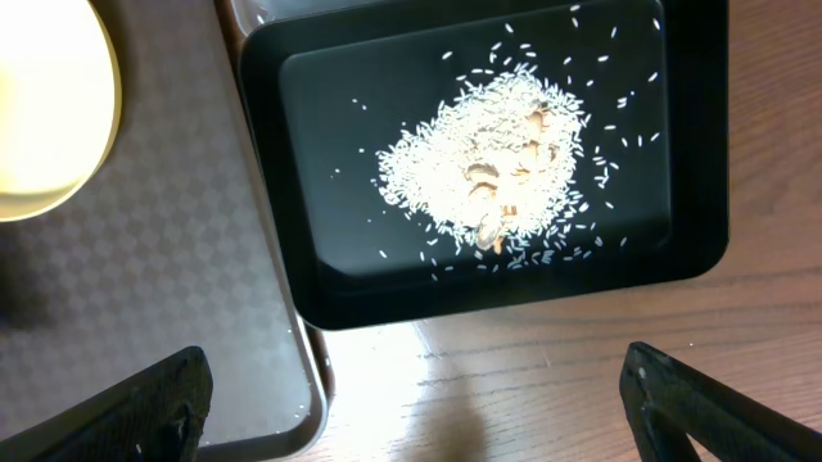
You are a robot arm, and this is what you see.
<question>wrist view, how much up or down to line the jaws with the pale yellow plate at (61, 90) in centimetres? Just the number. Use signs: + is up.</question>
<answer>+4.1</answer>
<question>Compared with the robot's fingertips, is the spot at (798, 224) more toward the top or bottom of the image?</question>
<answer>top</answer>
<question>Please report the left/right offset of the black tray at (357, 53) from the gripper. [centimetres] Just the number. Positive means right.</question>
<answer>-3.4</answer>
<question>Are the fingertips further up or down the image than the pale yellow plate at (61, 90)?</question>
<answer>down</answer>
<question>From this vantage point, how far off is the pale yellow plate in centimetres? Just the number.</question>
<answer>27.5</answer>
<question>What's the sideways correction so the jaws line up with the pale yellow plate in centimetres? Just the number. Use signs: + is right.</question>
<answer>-23.2</answer>
